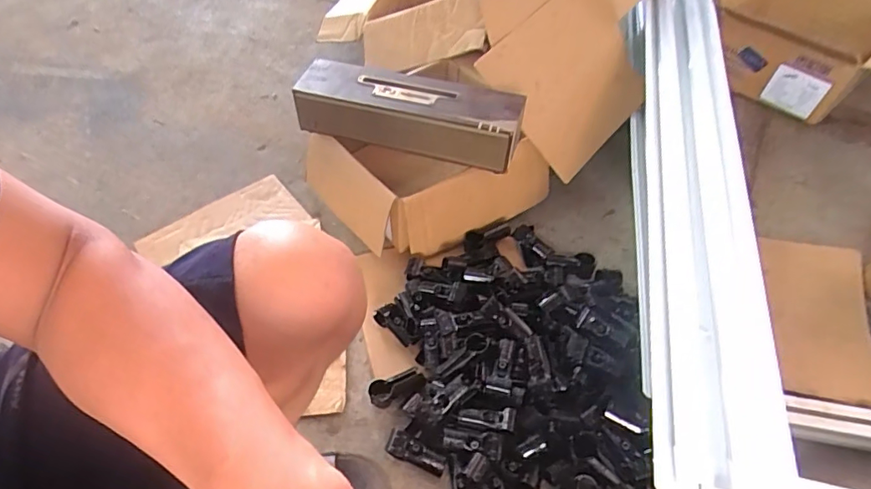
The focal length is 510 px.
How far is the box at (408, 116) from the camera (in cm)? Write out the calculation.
Opposite edges: (293, 88), (519, 136)
True span: about 38.7 cm
Span in the image = sqrt((519 - 293)^2 + (136 - 88)^2) = 231 px
Distance = focal length * true span / span in the image = 510 * 38.7 / 231 = 85.4 cm
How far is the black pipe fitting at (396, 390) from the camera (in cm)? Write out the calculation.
Opposite edges: (369, 397), (425, 379)
True span: about 8.6 cm
Span in the image = sqrt((425 - 369)^2 + (397 - 379)^2) = 59 px
Distance = focal length * true span / span in the image = 510 * 8.6 / 59 = 74.3 cm
